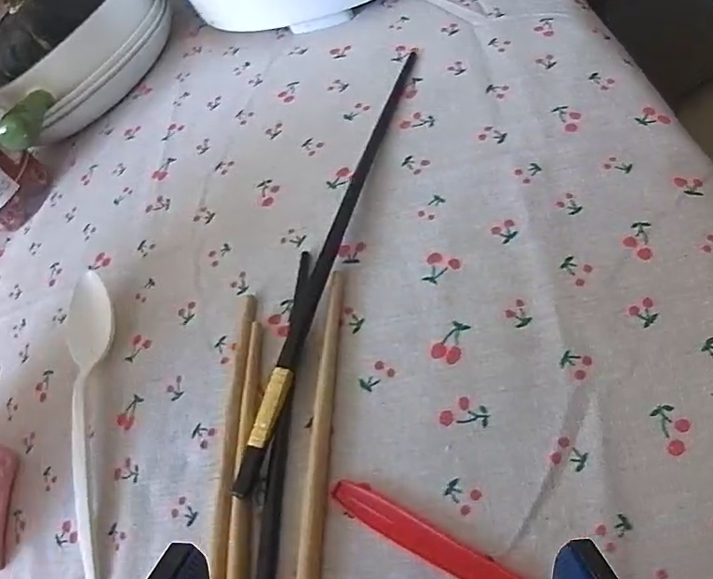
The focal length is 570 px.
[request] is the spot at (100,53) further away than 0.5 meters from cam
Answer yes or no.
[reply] No
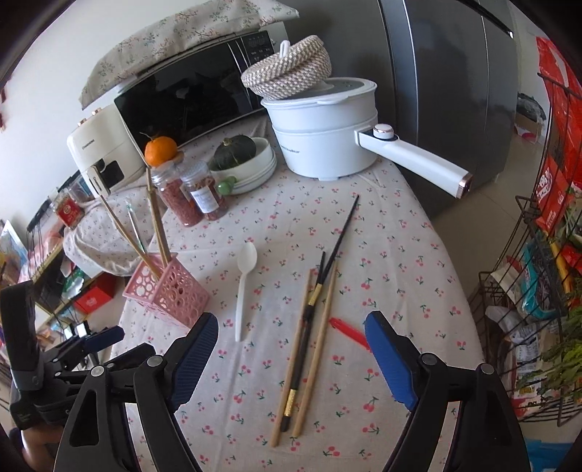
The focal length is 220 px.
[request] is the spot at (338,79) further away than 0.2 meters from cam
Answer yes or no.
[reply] Yes
